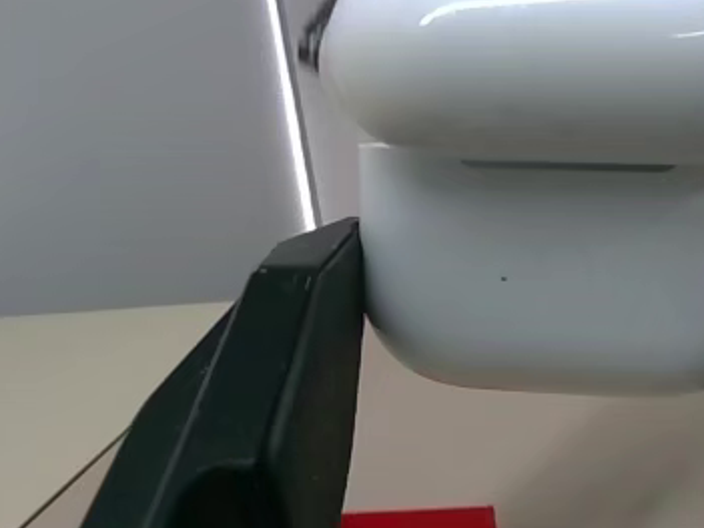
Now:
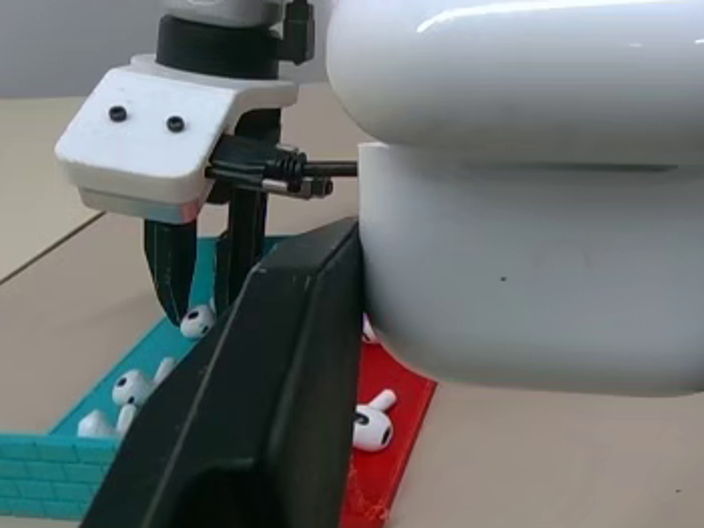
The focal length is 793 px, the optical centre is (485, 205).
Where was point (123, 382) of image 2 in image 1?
out of view
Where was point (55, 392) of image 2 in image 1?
out of view
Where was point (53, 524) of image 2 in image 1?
out of view
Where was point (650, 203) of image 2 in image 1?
moved
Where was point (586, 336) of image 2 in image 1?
moved
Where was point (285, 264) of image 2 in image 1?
on the gripper
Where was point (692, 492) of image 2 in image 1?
out of view
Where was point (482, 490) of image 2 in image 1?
out of view
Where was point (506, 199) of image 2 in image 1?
moved
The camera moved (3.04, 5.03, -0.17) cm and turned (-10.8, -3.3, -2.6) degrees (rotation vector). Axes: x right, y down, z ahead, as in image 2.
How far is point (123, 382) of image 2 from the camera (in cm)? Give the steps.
In image 1: out of view, so can't triangulate
Depth by eye: about 30.7 cm
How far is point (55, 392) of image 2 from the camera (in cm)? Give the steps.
In image 1: out of view, so can't triangulate
Depth by eye: about 32.2 cm
